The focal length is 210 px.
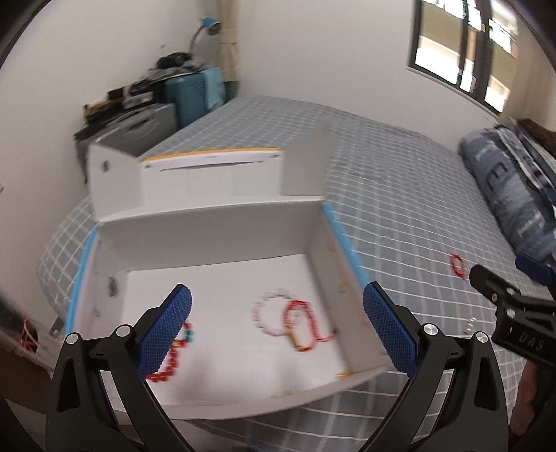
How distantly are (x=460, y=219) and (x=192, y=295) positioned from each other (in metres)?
0.819

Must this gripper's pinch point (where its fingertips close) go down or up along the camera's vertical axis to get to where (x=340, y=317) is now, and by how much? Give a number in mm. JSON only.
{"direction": "down", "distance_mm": 89}

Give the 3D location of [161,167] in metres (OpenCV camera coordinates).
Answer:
(-0.270, -0.143, 0.434)

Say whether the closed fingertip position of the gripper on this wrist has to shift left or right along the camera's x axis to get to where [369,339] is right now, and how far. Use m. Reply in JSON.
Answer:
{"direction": "right", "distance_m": 0.104}

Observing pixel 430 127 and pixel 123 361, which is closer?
pixel 123 361

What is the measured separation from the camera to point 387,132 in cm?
93.6

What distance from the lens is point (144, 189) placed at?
432mm

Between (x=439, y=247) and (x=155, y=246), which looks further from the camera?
(x=439, y=247)

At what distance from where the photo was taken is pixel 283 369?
0.780 feet

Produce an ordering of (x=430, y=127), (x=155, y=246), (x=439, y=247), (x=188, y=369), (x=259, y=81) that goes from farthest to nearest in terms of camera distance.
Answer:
(x=259, y=81) > (x=430, y=127) > (x=439, y=247) > (x=155, y=246) > (x=188, y=369)

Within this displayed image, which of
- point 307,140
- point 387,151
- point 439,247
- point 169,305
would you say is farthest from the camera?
point 387,151

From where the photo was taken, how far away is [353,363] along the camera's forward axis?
23.4cm

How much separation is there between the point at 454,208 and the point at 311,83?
97.4 cm

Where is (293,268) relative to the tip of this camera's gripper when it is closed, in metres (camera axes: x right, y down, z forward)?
(0.029, 0.033, 0.224)

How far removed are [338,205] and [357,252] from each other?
0.500 feet

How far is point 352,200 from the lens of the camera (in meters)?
0.534

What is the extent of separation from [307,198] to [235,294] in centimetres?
17.9

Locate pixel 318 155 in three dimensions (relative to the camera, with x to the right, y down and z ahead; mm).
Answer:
(64, -111, 310)

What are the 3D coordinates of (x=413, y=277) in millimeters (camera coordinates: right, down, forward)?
(271, 99, 354)

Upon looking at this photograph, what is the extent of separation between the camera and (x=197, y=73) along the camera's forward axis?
836 millimetres

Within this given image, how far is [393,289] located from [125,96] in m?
1.141

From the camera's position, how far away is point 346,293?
24.8 cm

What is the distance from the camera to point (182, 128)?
89.2cm

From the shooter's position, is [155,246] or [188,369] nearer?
[188,369]

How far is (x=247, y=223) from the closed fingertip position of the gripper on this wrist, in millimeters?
176

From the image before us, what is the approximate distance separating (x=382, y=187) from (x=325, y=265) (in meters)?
0.438

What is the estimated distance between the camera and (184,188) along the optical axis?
45.7 centimetres
